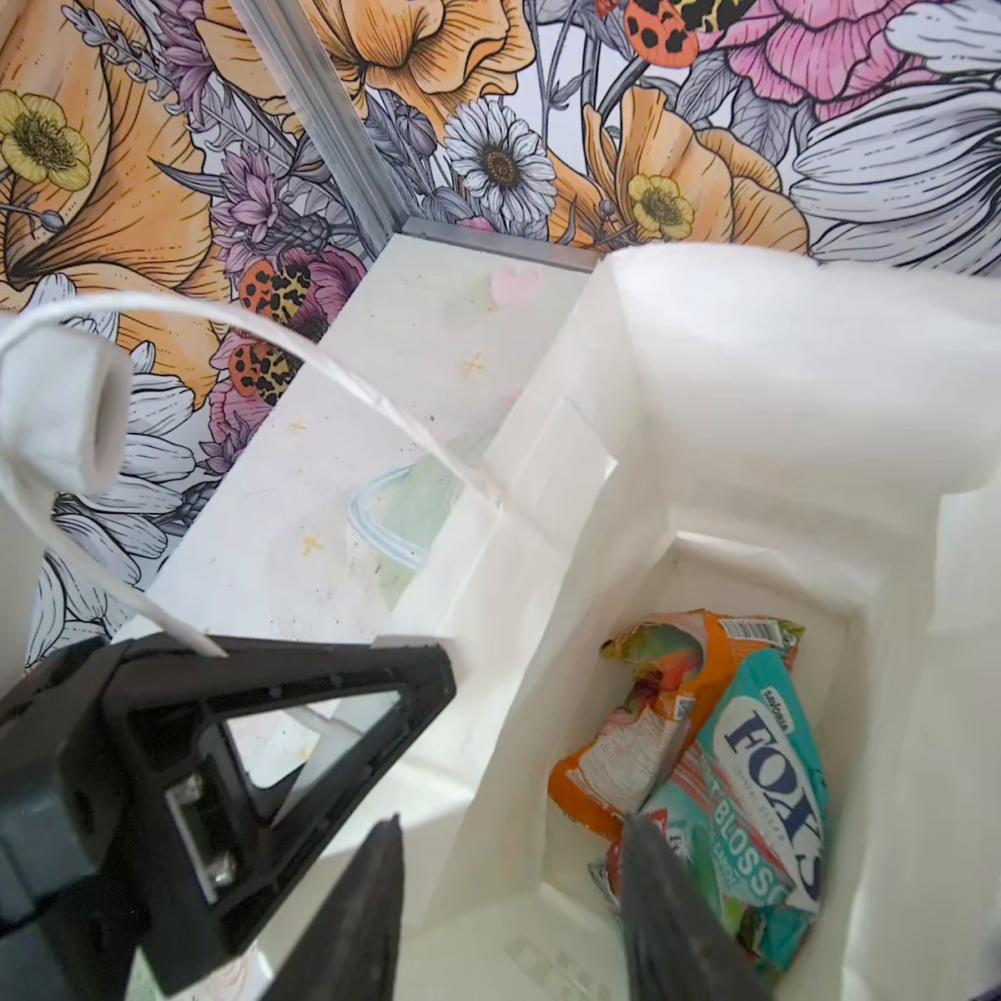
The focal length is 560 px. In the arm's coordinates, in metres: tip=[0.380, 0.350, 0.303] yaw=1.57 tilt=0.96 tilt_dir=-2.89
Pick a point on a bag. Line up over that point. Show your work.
Bag: pixel (807, 390)
Spot straight below the gripper: (659, 827)
Gap right in the picture ≈ 0.079 m
Gap up in the picture ≈ 0.115 m
Picture right, in the arm's axes = (cos(yaw), sin(yaw)) = (cos(1.57), sin(1.57)) = (0.001, 1.000)
Picture up, in the arm's axes = (-sin(yaw), cos(yaw)) = (-1.000, 0.001)
Move = gap right · picture right + gap up · picture up = 0.079 · (0.001, 1.000) + 0.115 · (-1.000, 0.001) = (-0.115, 0.079) m
Target = tip + move = (0.380, 0.350) + (-0.115, 0.079) = (0.265, 0.429) m
Length of the move = √((-0.115)² + 0.079²) = 0.140 m
Already lined up (within 0.02 m)? 0.140 ≥ 0.02, so no
